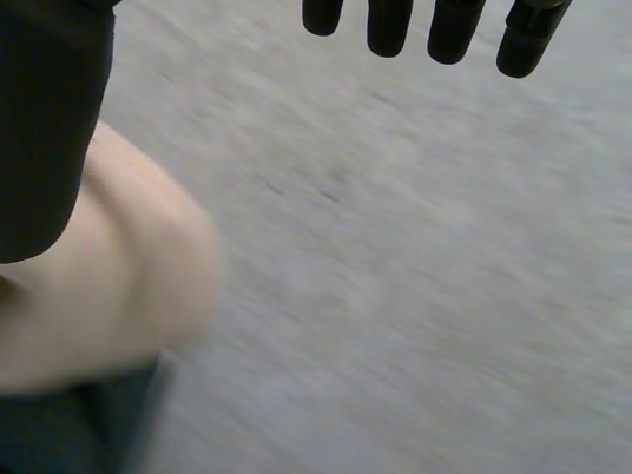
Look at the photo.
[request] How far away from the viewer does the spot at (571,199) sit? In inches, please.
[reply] ~25.3 inches
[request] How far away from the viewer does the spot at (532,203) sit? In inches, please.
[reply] ~25.2 inches
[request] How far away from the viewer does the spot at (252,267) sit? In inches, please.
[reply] ~24.3 inches
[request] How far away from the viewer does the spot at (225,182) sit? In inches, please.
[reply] ~23.4 inches
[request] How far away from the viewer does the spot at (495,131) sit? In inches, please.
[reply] ~24.3 inches
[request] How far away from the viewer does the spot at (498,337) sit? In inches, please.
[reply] ~26.4 inches
